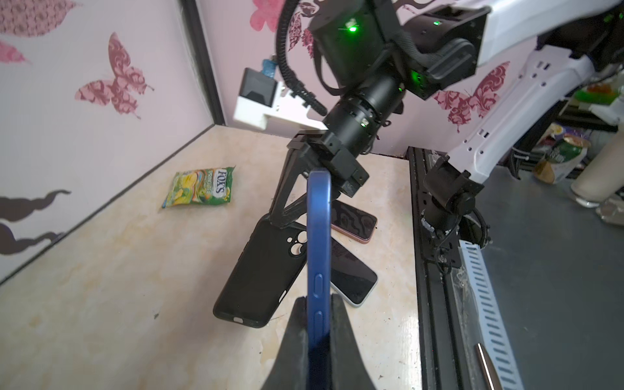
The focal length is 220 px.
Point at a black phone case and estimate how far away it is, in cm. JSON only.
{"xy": [267, 268], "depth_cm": 26.1}
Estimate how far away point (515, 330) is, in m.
0.34
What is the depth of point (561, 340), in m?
0.34
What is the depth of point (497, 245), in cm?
45.7
